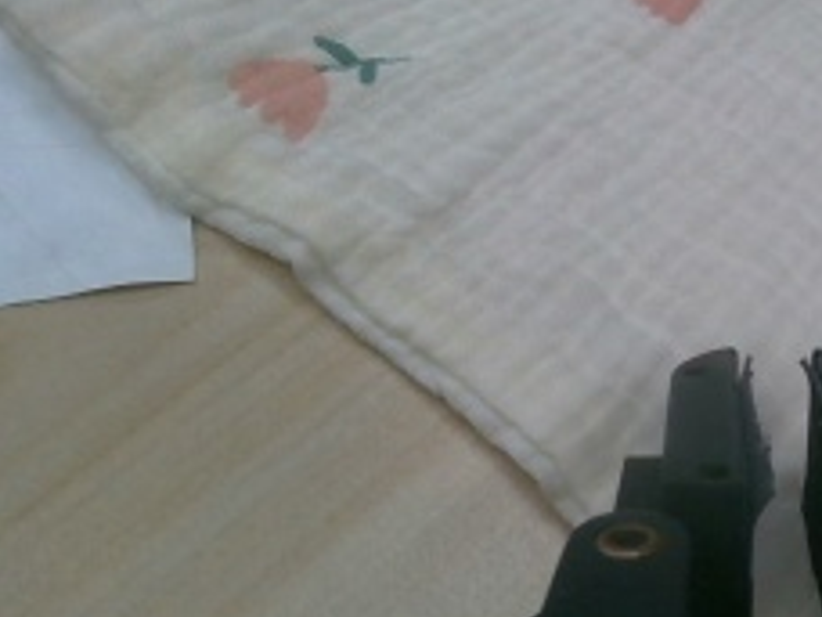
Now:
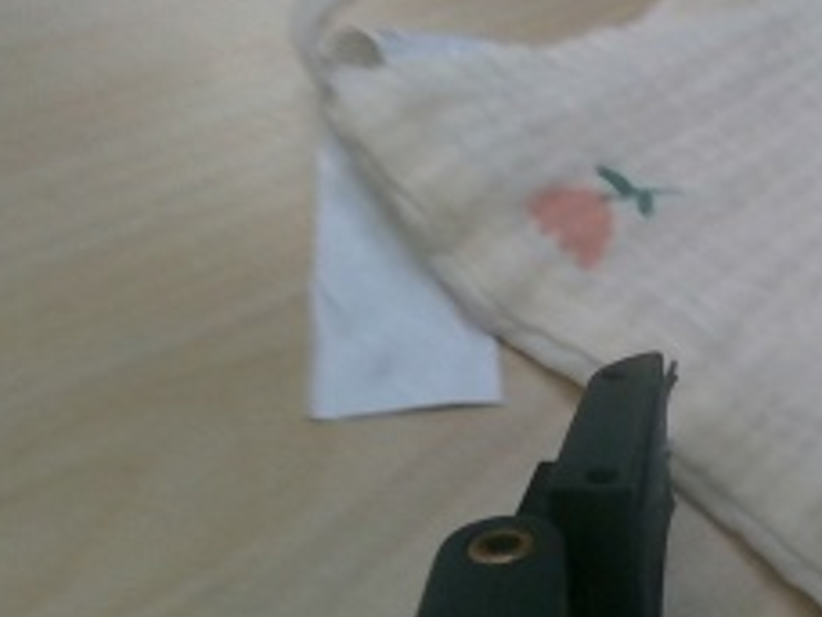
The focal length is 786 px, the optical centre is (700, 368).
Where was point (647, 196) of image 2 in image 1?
[371, 66]
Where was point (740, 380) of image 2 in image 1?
[460, 243]
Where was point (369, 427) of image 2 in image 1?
[30, 313]
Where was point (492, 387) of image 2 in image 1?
[183, 266]
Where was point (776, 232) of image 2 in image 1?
[515, 95]
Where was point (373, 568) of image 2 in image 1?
[24, 454]
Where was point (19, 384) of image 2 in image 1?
out of view
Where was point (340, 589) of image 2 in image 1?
out of view
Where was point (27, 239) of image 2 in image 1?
out of view
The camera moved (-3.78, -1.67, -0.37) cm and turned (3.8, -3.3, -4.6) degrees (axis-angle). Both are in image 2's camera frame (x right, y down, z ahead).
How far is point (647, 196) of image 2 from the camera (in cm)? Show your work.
Same point in image 1: (371, 66)
Lens distortion: small
With the camera's turn undone = (371, 66) rotated by (-3.8, 3.3, 4.6) degrees = (452, 108)
Disparity in x = 452 - 647 = -195 px
Pixels from centre = 452 - 700 = -248 px
Depth = (focal length * move right - pixels from centre * move ahead) / disparity = (786 * (-3.78) - (-248) * (-0.37)) / (-195) = (-2971.08 - 91.76) / (-195) = -3062.84 / (-195) = 15.7 cm
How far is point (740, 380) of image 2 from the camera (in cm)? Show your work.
Same point in image 1: (460, 243)
Lens distortion: small
With the camera's turn undone = (460, 243) rotated by (-3.8, 3.3, 4.6) degrees = (519, 281)
Disparity in x = 519 - 740 = -221 px
Pixels from centre = 519 - 700 = -181 px
Depth = (focal length * move right - pixels from centre * move ahead) / disparity = (786 * (-3.78) - (-181) * (-0.37)) / (-221) = (-2971.08 - 66.97) / (-221) = -3038.05 / (-221) = 13.7 cm
